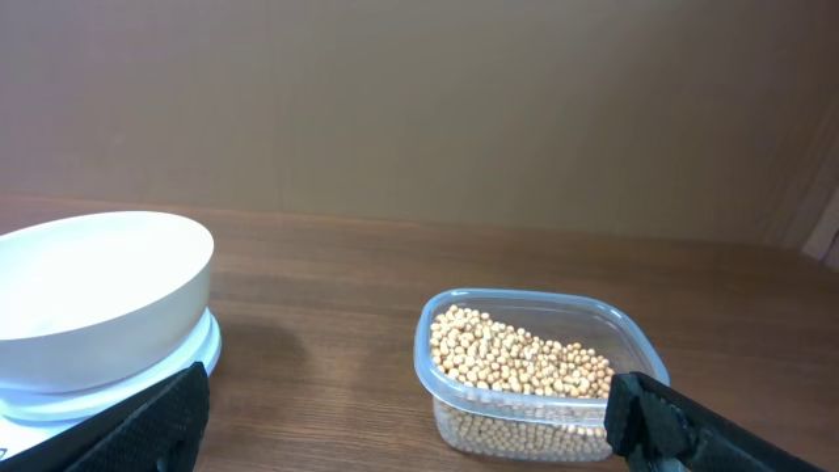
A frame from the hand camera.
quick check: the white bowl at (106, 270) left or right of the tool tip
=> Left.
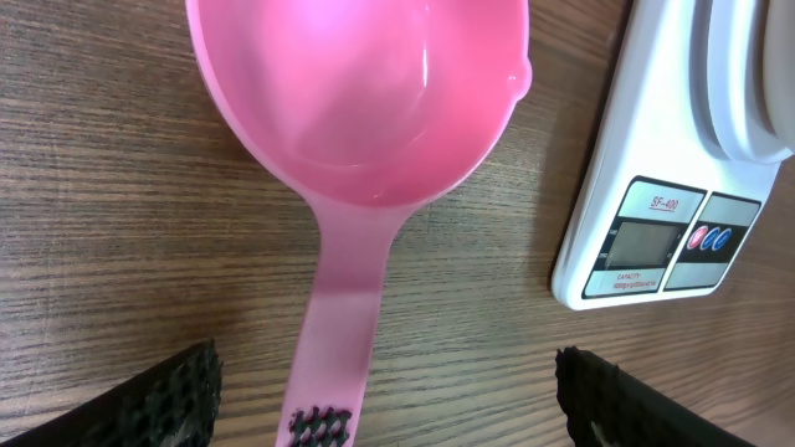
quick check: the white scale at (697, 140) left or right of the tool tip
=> Right.
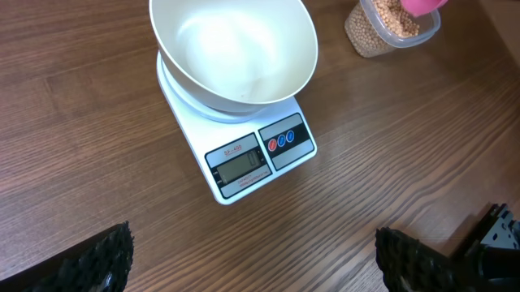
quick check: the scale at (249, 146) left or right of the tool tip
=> Left.
